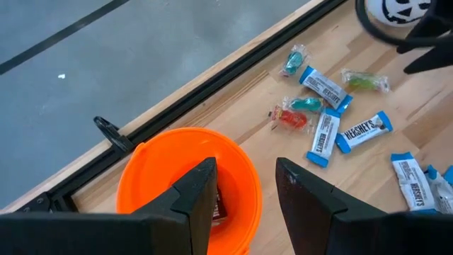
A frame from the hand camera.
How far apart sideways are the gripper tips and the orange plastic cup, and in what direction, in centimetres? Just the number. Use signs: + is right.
-8.3
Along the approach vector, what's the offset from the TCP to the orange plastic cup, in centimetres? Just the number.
14.4
